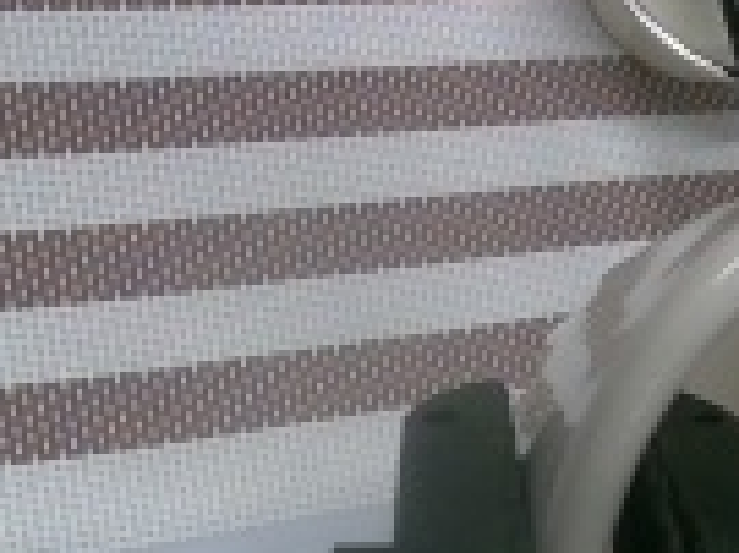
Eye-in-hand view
Along the viewing direction, how far away is the spot at (x=166, y=123), in centimeters? around 19.0 centimetres
How far does the camera sit from the spot at (x=473, y=199), in centimeters? around 20.3 centimetres
What depth does the camera see the spot at (x=57, y=424) at, in centimeters? around 17.5 centimetres
What distance separates the spot at (x=528, y=8) from the camera, in centimeters? around 21.4 centimetres
